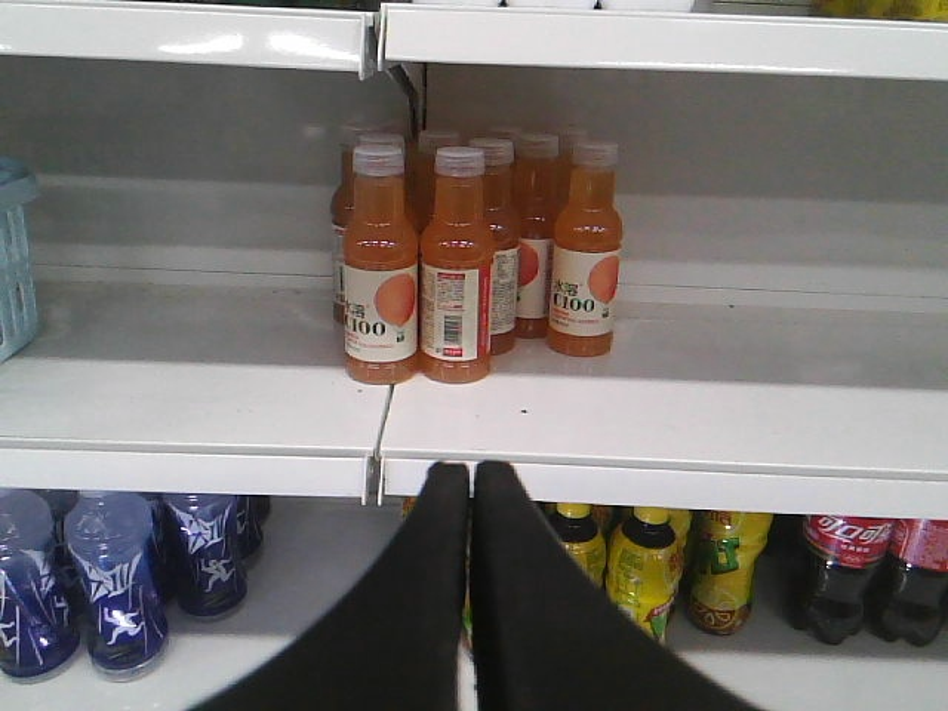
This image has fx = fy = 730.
(1) Along the approach axis only, how far from the fingertips to the white shelving at (422, 33) (millimeters)? A rough figure will do. Just the number.
Solution: 348
(2) Looking at the gripper, is the white shelving at (422, 33) off to its left or its right?
Solution: left
(3) How far above or below the gripper's pointing line does the white shelving at (422, 33) sit in the in-hand camera (millimeters)? A rough figure will do. Just the number. Count up as positive.
Solution: 79
